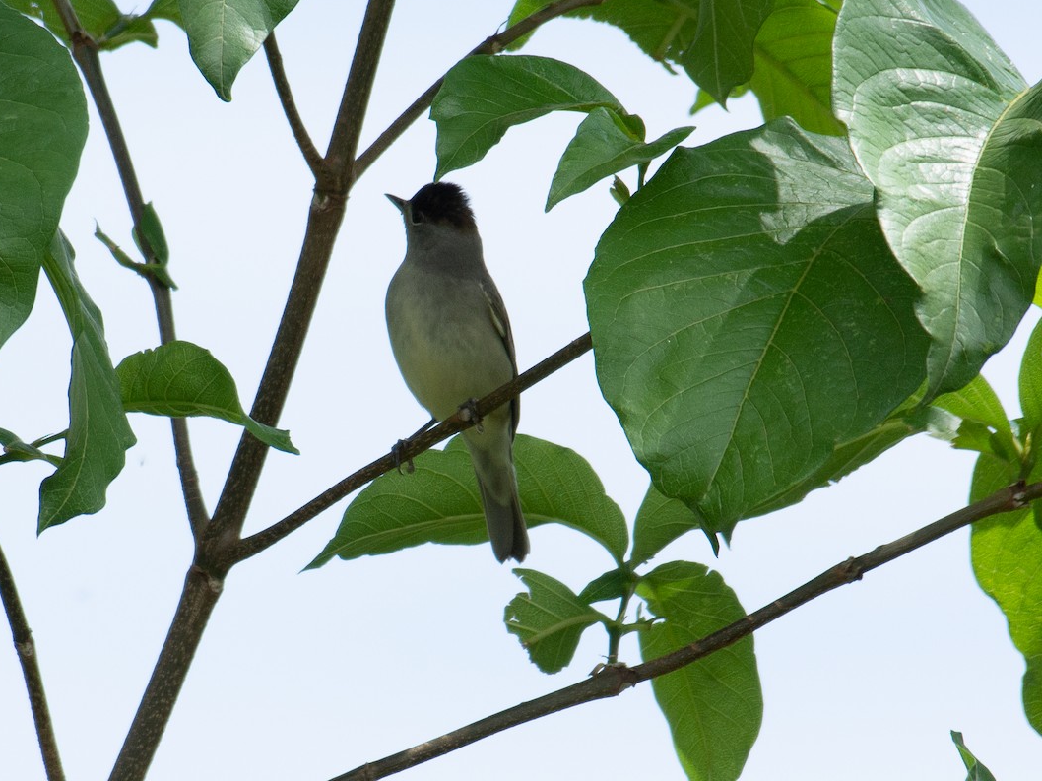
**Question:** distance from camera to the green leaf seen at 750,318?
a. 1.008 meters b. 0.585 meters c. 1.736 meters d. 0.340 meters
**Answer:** b

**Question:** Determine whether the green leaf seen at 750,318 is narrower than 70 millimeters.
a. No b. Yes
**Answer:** a

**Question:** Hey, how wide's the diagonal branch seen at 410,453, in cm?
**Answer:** 0.6 centimeters

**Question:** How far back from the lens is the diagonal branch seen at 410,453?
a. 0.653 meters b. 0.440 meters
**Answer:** a

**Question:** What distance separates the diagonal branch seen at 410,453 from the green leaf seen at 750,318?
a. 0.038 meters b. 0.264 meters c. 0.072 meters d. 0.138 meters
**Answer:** d

